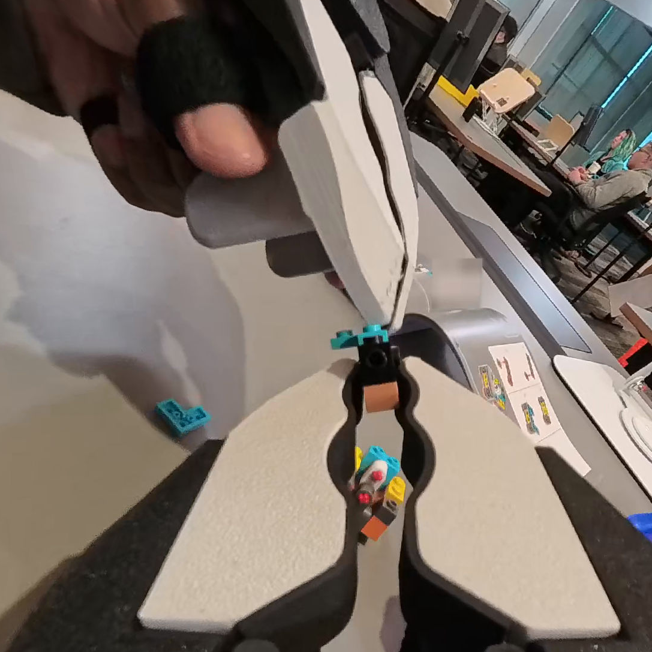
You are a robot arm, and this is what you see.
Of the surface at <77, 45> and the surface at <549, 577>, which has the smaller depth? The surface at <549, 577>.
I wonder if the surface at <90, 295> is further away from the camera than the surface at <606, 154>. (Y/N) N.
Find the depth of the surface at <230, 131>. 13.6 cm.
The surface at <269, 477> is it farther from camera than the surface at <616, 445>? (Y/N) N.
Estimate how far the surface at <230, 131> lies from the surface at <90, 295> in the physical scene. 13.3 cm.
